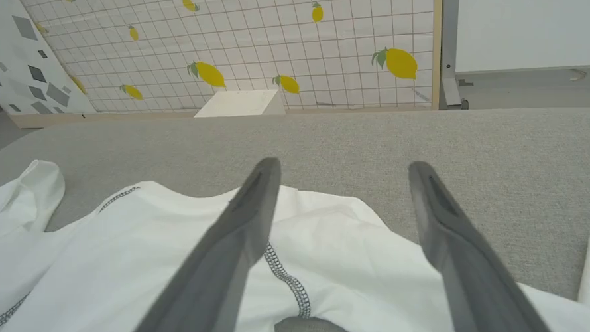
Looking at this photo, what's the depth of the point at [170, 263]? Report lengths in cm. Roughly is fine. Approx. 28 cm
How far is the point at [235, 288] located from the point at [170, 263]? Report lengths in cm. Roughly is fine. Approx. 23 cm
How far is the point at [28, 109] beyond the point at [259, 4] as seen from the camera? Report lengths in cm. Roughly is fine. Approx. 62 cm
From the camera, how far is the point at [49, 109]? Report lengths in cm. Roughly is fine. Approx. 141 cm
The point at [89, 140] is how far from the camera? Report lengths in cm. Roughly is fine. Approx. 53 cm
